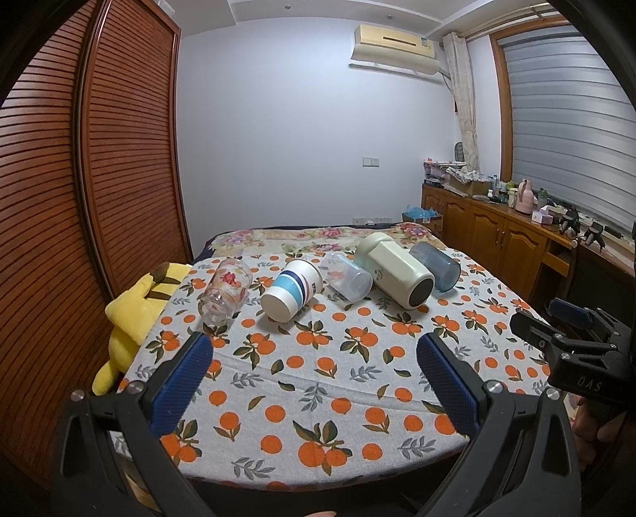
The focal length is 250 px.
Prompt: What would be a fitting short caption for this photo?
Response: Robot grippers facing a row of drinkware in a bedroom

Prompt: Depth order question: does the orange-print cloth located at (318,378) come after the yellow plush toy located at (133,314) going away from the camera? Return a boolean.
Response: false

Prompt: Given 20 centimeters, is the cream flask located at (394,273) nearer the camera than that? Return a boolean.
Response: false

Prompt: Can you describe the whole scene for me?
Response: A pair of black grippers with blue pads reaches toward a surface covered in a printed cloth, where several cups and bottles lie on their sides. A slatted wooden wardrobe and a yellow plush toy are on the left, and wooden cabinets run below a window with a closed blind on the right. An air conditioner hangs high on the plain pale wall at the back.

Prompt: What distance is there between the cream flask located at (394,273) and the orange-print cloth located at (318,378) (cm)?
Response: 19.4 centimeters

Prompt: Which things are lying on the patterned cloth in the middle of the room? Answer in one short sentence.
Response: A clear container with a red design, a striped paper cup, a clear plastic cup, a cream flask and a grey-blue tumbler are lying on it.

